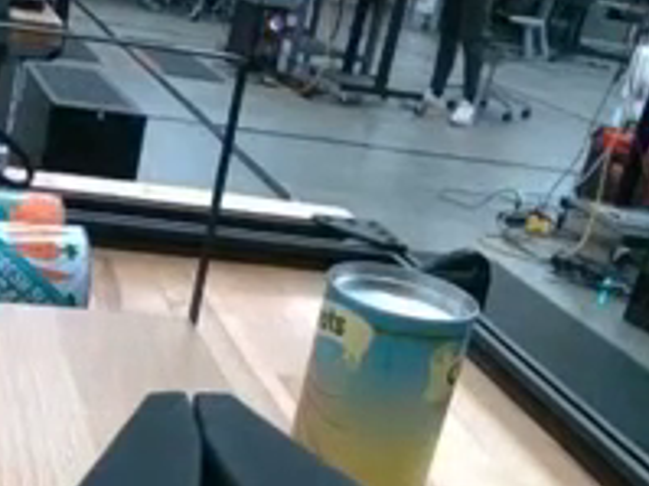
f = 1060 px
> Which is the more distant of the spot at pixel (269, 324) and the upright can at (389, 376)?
The spot at pixel (269, 324).
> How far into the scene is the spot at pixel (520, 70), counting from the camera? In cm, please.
551.4 cm.
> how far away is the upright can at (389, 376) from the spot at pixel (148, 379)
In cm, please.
10.5 cm.
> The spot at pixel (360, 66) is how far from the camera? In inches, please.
208.2 in.
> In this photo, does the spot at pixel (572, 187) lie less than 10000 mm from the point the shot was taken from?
Yes.
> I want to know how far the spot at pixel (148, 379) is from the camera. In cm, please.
46.2 cm.
